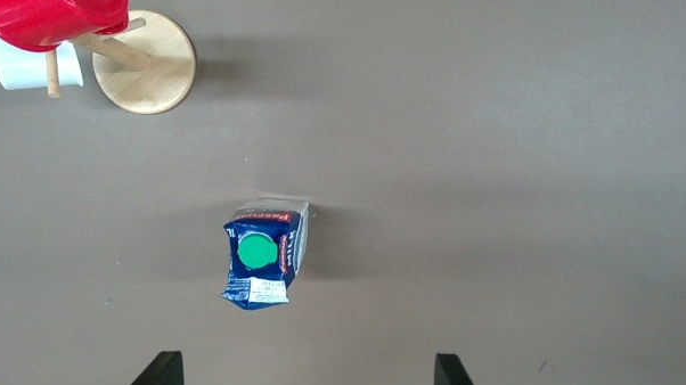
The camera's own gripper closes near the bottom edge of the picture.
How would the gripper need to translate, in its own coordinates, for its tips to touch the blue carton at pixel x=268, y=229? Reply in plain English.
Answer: To get to the blue carton at pixel x=268, y=229: 53 mm left, 26 mm up and 250 mm forward.
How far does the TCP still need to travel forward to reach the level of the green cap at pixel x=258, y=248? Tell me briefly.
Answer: 240 mm more.
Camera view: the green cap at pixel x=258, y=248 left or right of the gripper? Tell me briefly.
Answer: I'd say left.
